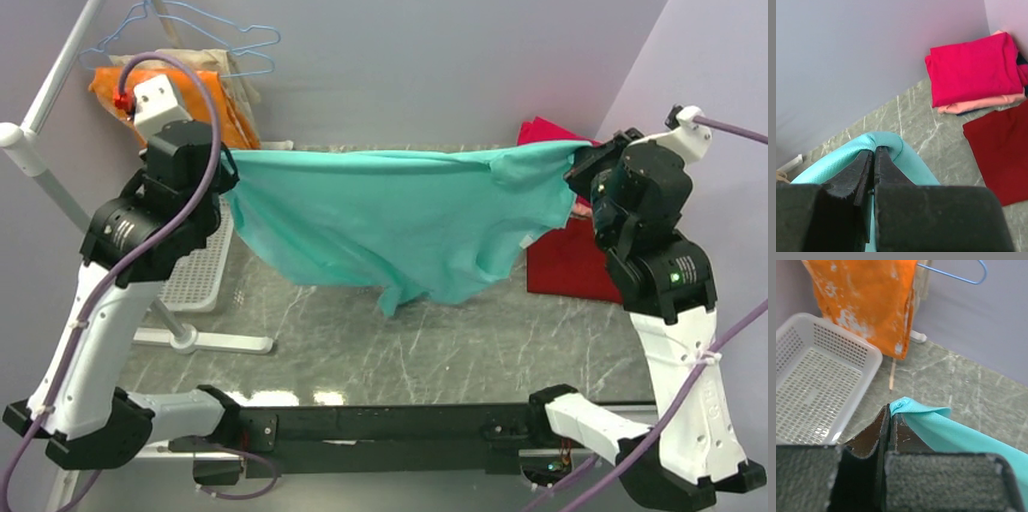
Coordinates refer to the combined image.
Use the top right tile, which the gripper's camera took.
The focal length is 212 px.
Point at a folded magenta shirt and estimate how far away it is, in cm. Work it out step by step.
Location: (973, 66)
Edges: (929, 76), (1016, 61)
Size in the image = √((1016 - 929)² + (76 - 61)²) = 88 px
Actual size ≈ 22.4 cm
Depth = focal length · actual size / size in the image = 212 · 22.4 / 88 = 54.0 cm
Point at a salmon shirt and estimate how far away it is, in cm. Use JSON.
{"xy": [976, 105], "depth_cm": 56.8}
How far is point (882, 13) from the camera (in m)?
0.546
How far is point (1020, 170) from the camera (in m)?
0.461
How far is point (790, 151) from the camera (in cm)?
87.0
